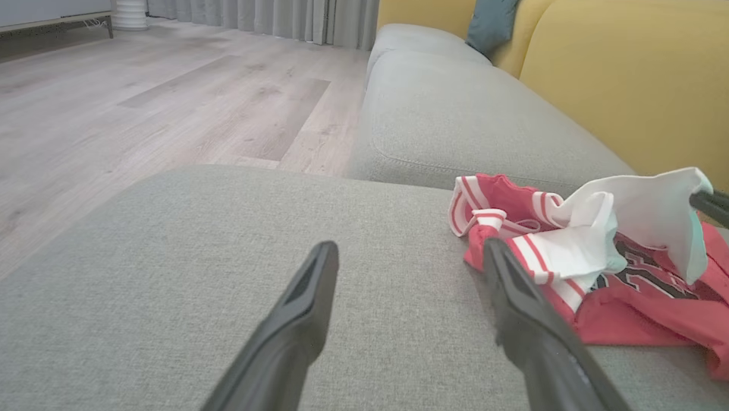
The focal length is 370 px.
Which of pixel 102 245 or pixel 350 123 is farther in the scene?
pixel 350 123

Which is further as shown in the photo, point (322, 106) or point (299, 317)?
point (322, 106)

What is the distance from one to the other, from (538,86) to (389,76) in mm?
611

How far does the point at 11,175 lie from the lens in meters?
1.054

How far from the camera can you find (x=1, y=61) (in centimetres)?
188.5

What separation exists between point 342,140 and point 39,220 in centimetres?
95.4

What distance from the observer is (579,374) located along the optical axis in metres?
0.058

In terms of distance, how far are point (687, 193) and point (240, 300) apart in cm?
29.2

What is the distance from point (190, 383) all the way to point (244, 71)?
2316 millimetres

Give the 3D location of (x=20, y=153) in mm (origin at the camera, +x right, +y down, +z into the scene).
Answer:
(-994, -149, 1155)

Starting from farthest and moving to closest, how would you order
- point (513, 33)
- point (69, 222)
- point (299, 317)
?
point (513, 33)
point (69, 222)
point (299, 317)

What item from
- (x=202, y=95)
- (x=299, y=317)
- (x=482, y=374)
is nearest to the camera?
(x=299, y=317)

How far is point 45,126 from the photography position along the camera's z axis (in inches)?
52.41

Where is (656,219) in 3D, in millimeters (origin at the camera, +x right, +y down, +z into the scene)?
(196, 9, 226)

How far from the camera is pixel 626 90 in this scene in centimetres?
79.9

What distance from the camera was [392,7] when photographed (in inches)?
104.08

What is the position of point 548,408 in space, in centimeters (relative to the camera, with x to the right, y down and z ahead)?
(3.2, 3.6, 6.0)

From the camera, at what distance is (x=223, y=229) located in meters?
0.332

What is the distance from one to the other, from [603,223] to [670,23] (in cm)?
79.8

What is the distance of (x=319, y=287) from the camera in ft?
0.287

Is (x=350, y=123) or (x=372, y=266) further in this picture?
(x=350, y=123)

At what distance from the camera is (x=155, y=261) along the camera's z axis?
11.49 inches

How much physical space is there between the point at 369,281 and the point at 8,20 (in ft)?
8.050
